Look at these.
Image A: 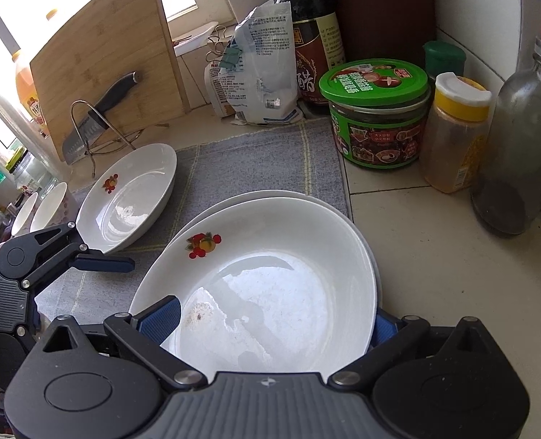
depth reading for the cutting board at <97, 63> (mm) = 295
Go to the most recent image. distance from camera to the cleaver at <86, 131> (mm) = 366
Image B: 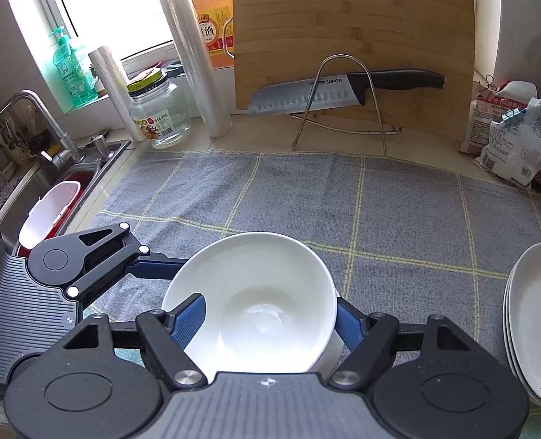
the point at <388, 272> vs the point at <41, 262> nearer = point at <41, 262>
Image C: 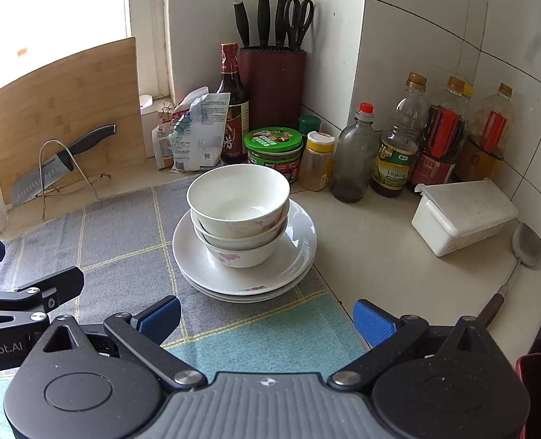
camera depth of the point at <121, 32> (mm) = 479
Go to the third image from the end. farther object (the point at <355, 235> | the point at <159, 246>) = point at <159, 246>
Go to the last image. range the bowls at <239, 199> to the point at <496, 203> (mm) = 467
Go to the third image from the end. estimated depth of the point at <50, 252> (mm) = 168
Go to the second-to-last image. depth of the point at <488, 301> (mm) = 205
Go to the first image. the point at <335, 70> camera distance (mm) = 235
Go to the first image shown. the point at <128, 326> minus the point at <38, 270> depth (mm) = -70
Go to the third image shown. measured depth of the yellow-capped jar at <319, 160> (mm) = 446
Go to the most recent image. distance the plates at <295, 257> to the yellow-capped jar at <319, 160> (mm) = 200
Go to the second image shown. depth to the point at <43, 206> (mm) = 516
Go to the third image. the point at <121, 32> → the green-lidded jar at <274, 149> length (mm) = 532
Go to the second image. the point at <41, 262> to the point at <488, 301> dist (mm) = 388
